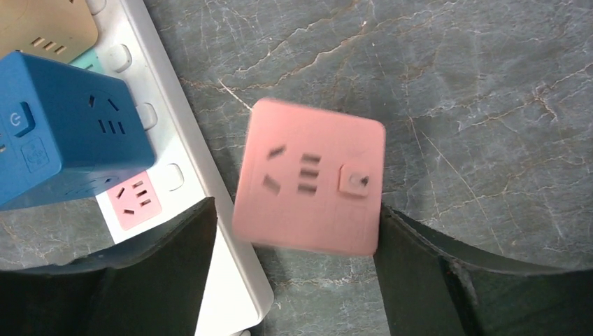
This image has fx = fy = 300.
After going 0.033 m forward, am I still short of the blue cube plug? nope
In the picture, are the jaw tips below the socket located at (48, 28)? Yep.
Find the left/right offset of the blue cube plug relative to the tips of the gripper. 0.099 m to the left to line up with the blue cube plug.
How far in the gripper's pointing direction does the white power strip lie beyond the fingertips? The white power strip: 0.032 m.
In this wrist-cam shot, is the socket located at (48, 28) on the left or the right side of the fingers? Left, judging by the image.
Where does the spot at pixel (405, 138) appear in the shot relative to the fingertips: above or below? In the shot, the spot at pixel (405, 138) is above the fingertips.
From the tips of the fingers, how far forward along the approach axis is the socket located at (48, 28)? The socket located at (48, 28): 0.082 m.
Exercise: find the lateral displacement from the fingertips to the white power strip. Approximately 0.066 m to the left.
